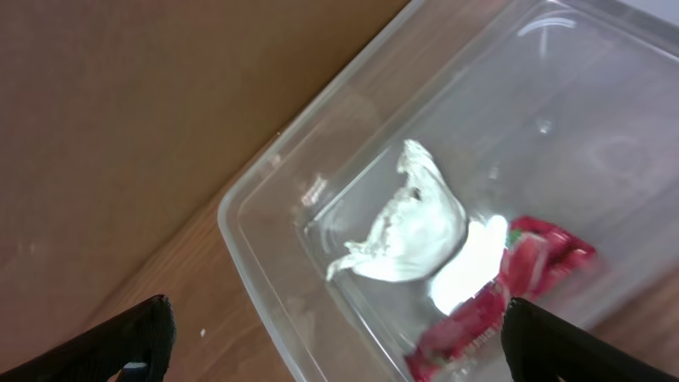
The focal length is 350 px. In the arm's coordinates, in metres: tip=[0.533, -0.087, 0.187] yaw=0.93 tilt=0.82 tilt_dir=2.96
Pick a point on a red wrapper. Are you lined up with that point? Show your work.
Red wrapper: pixel (545, 253)
Going straight down, the gripper lands at: (443, 300)
Error right in the picture ≈ 0.069 m
Error up in the picture ≈ 0.031 m
Picture right, in the arm's axes = (cos(yaw), sin(yaw)) = (cos(0.93), sin(0.93)) = (0.598, 0.802)
Picture up, in the arm's axes = (-sin(yaw), cos(yaw)) = (-0.802, 0.598)
Move = error right × picture right + error up × picture up = 0.069 × (0.598, 0.802) + 0.031 × (-0.802, 0.598) = (0.016, 0.074) m
Goal = tip + move = (0.533, -0.087) + (0.016, 0.074) = (0.549, -0.013) m
Distance to move = √(0.016² + 0.074²) = 0.076 m
Lined up (within 0.02 m)? 0.076 ≥ 0.02, so no
